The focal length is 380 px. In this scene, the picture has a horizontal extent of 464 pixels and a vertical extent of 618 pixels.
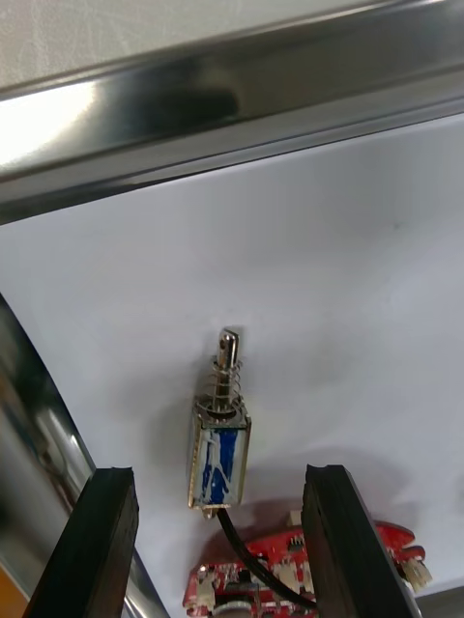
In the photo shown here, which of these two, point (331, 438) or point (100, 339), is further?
point (331, 438)

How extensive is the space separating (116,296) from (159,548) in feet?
0.334

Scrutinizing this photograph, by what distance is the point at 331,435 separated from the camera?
0.128 metres

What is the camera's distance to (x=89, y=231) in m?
0.091

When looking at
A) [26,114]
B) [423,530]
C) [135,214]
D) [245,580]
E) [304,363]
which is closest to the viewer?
[26,114]

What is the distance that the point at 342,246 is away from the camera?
3.98 inches

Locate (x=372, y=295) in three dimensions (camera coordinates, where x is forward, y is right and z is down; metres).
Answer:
(0.108, 0.043, -0.001)

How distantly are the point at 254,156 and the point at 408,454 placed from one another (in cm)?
11.8

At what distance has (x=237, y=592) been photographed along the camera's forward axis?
13.9 centimetres

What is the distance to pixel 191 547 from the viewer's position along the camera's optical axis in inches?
5.56

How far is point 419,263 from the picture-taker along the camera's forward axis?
10.6 centimetres

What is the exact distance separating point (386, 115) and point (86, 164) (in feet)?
0.220

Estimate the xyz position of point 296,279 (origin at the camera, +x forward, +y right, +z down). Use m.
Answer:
(0.103, 0.020, -0.005)

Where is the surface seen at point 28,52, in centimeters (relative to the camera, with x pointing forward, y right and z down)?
(7.8, -4.0, -5.1)

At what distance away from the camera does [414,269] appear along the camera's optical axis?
0.350 feet

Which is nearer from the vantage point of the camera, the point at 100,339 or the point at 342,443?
the point at 100,339

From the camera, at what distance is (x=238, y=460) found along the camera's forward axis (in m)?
0.109

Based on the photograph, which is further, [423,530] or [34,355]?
[423,530]

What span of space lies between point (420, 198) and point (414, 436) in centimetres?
8.4

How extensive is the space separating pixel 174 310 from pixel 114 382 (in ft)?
0.093

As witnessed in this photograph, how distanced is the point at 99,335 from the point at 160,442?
0.137ft

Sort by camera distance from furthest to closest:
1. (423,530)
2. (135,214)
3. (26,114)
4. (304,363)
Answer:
(423,530), (304,363), (135,214), (26,114)

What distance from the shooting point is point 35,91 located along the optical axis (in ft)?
0.180
